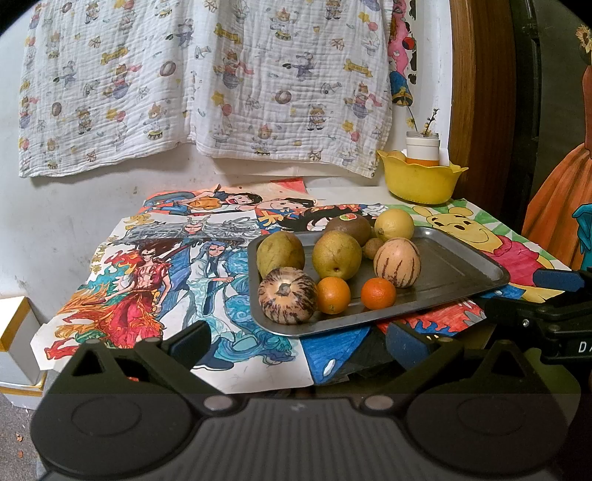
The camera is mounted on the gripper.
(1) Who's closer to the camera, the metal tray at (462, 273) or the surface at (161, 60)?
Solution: The metal tray at (462, 273).
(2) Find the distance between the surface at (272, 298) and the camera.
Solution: 0.218 meters.
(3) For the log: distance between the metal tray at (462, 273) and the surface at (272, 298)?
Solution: 0.244 meters.
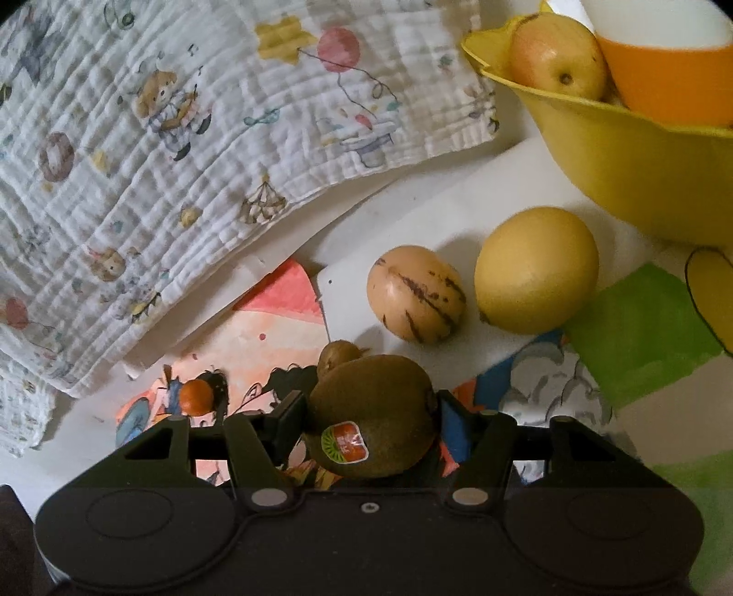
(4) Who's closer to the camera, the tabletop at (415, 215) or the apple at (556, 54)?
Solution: The apple.
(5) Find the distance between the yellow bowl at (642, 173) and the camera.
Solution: 0.092 meters.
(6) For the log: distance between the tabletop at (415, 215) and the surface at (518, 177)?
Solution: 0.082 meters.
